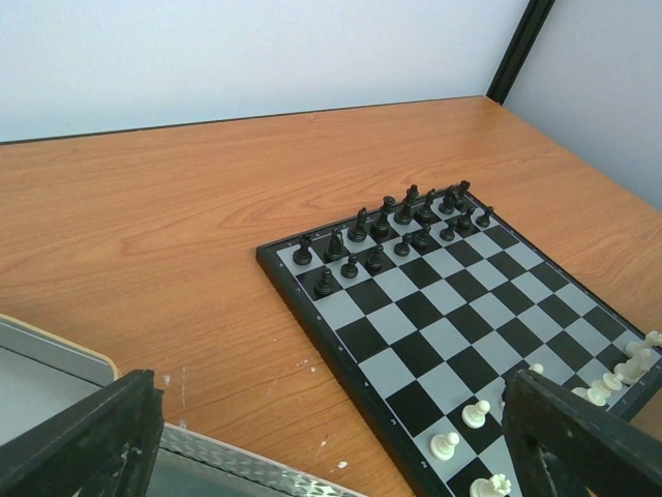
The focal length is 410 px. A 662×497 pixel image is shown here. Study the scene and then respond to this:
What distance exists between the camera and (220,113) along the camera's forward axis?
0.573 meters

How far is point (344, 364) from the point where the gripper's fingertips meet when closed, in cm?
21.4

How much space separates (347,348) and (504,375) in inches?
5.00

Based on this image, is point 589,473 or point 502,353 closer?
point 589,473

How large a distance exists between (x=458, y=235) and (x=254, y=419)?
0.279 meters

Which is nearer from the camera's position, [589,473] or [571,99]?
[589,473]

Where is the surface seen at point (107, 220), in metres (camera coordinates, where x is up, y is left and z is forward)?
(0.028, 0.211, 0.384)

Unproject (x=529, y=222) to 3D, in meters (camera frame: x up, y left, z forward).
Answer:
(0.034, -0.251, 0.502)

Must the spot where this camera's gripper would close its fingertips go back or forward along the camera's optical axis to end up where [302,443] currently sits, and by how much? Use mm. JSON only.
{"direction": "forward", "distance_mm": 178}

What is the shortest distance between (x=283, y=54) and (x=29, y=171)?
0.344 meters

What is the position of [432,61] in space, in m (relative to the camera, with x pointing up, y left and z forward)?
(0.327, -0.183, 0.700)

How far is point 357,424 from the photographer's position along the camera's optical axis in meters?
0.289

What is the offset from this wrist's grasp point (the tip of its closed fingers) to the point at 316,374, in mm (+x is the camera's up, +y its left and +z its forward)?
(-61, 10, 215)

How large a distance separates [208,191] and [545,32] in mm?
688

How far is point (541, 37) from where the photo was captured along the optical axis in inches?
29.06

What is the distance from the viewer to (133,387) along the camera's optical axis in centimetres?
8.6

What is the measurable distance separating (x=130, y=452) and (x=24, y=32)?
0.494 m

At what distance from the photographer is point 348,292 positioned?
0.352 meters

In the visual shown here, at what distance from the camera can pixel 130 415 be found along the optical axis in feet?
0.278

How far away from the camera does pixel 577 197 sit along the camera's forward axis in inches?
22.31

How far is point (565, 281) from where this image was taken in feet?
1.349

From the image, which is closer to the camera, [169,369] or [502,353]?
[169,369]

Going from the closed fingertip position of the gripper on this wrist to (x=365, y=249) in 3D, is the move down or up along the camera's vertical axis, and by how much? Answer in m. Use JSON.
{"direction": "up", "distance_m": 0.035}

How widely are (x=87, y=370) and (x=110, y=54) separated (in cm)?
37.2

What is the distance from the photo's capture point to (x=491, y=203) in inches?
20.41

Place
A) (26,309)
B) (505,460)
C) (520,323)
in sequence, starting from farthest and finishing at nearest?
(520,323)
(26,309)
(505,460)

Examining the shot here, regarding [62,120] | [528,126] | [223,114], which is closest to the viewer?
[62,120]
